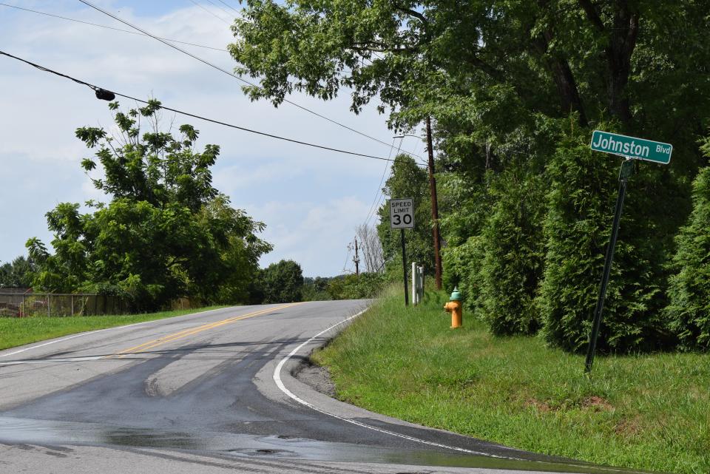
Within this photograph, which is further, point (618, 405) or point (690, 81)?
point (690, 81)

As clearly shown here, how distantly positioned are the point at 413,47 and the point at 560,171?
10402 mm

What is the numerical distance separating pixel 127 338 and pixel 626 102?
15.5m

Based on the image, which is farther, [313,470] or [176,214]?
[176,214]

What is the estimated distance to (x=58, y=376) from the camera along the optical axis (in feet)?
48.8

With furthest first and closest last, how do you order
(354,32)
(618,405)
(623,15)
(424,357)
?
(354,32) → (623,15) → (424,357) → (618,405)

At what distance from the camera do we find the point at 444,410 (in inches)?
425

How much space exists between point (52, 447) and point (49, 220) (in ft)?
142

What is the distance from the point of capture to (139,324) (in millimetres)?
27656

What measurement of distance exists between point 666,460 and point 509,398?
3327 mm

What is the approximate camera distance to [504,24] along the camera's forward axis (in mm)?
19625

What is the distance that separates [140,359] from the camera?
57.0ft

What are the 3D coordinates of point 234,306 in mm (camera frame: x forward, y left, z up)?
(37406, 6080, -3496)

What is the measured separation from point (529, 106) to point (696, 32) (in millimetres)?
4277

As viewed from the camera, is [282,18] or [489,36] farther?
[282,18]

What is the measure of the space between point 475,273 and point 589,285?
20.1ft

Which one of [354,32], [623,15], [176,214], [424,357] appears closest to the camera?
[424,357]

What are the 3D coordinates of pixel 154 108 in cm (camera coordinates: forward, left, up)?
(5372, 1450, 929)

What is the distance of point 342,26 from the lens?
22.0 m

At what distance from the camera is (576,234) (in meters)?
13.0

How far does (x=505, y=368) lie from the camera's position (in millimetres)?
12359

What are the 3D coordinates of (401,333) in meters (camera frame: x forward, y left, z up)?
(18.05, -1.12, -2.33)

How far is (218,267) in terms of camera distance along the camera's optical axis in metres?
49.1
